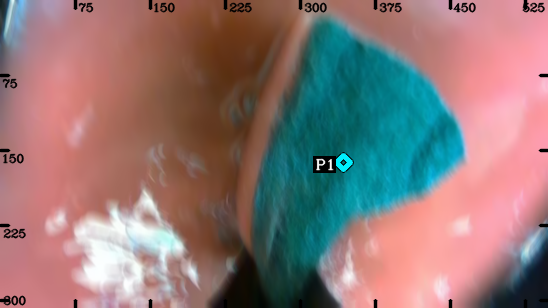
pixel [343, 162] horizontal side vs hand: Right
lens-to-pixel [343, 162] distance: 6.5cm
